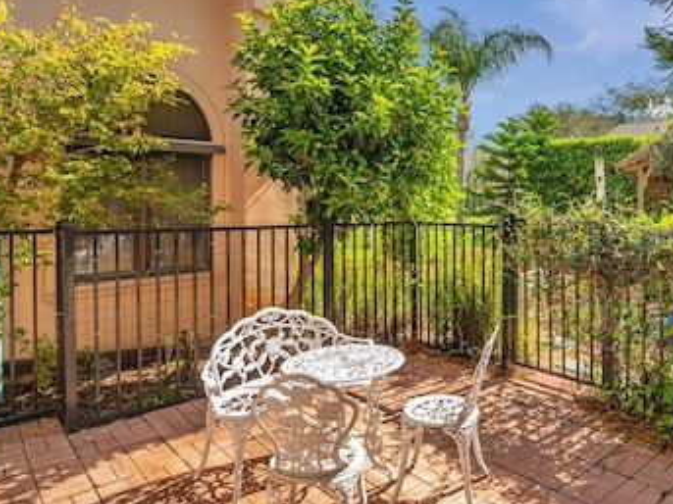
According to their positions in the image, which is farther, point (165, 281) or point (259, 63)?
point (165, 281)

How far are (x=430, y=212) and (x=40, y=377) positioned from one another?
3663 millimetres

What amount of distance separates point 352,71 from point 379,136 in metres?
0.65

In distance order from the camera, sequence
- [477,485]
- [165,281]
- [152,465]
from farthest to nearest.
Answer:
[165,281] → [152,465] → [477,485]

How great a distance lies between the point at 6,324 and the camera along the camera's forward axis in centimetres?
575

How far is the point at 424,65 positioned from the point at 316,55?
110cm

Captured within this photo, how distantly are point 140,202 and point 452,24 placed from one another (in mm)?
12359

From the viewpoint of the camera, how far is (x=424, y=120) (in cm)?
489

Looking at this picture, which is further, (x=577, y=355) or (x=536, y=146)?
(x=536, y=146)

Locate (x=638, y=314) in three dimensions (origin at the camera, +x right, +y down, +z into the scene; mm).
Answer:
(2186, 462, 3634)

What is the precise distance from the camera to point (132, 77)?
4.87 meters

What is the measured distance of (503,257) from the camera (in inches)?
193

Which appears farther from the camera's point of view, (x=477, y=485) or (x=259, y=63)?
(x=259, y=63)

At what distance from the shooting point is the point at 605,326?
3938 mm

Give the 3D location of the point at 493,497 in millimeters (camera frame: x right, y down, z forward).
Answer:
(891, 1356, 3038)

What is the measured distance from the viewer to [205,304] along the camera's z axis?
686 centimetres

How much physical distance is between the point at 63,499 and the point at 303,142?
112 inches

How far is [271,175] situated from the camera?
5.10 metres

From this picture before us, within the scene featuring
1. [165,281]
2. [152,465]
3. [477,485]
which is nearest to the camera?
[477,485]

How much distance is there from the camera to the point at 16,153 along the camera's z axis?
4654mm

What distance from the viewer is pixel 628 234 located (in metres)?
3.63

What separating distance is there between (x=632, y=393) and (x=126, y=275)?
17.0 ft

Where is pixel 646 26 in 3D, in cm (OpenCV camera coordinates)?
(190, -139, 294)
